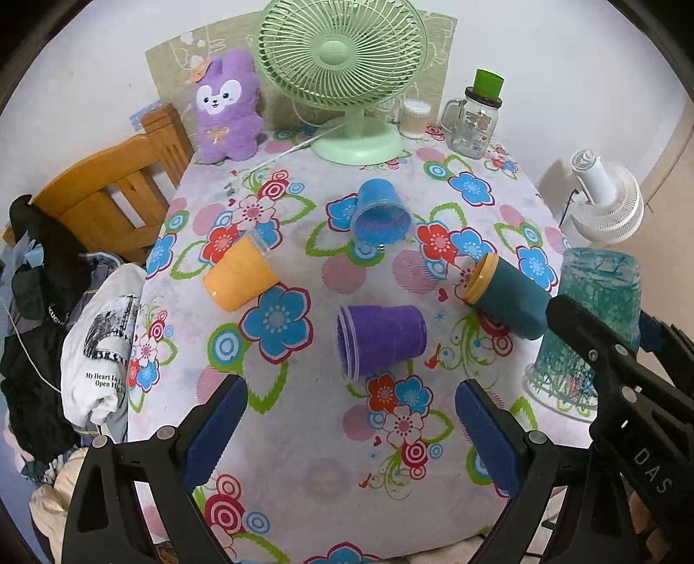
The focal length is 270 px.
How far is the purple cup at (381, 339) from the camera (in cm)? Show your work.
Physical span ~ 5.6 cm
Edge pixels: (381, 307), (382, 370)
Span in pixels = sqrt((382 - 381)**2 + (370 - 307)**2) = 63 px
Depth = focal length * physical span / span in pixels = 270 * 5.6 / 63 = 24.0 cm
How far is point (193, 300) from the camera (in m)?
0.302
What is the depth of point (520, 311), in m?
0.252
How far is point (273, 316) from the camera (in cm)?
29.5
